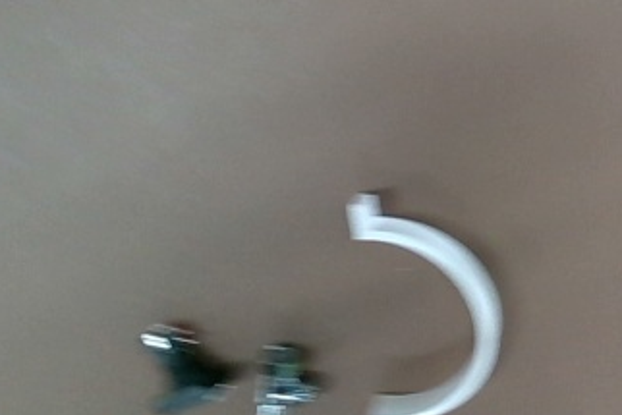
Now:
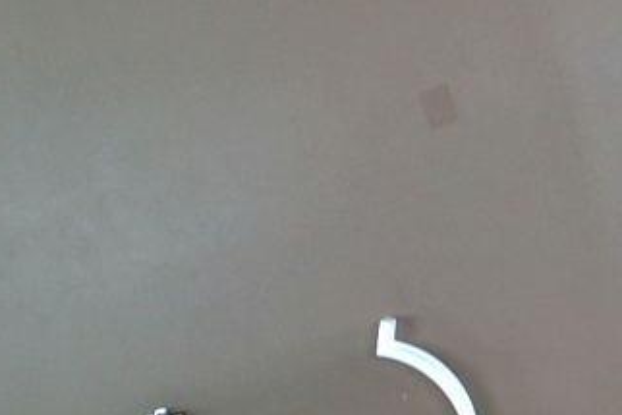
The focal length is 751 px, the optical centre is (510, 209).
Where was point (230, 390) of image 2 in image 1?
[223, 294]
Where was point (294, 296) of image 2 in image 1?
[254, 189]
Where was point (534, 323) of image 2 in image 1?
[523, 171]
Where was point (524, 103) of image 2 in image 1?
out of view
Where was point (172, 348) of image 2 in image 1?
[149, 264]
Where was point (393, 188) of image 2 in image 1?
[324, 49]
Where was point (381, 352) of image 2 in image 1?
[361, 237]
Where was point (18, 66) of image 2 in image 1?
out of view
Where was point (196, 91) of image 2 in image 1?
out of view
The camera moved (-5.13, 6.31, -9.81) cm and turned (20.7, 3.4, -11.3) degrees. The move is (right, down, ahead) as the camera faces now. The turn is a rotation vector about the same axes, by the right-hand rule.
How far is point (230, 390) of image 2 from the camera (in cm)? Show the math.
In image 1: (223, 294)
Lens distortion: small
With the camera's turn undone = (223, 294) rotated by (-20.7, -3.4, 11.3) degrees = (96, 524)
Shift in x = 96 − 230 = -134 px
Pixels from centre = 96 − 510 = -414 px
Depth = (focal length × move right − pixels from centre × move ahead) / shift = (751 × (-5.13) − (-414) × (-9.81)) / (-134) = (-3852.63 − 4061.34) / (-134) = -7913.97 / (-134) = 59.1 cm
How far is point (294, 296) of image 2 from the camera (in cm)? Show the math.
In image 1: (254, 189)
Lens distortion: small
With the camera's turn undone = (254, 189) rotated by (-20.7, -3.4, 11.3) degrees = (172, 411)
Shift in x = 172 − 294 = -122 px
Pixels from centre = 172 − 510 = -338 px
Depth = (focal length × move right − pixels from centre × move ahead) / shift = (751 × (-5.13) − (-338) × (-9.81)) / (-122) = (-3852.63 − 3315.78) / (-122) = -7168.41 / (-122) = 58.8 cm
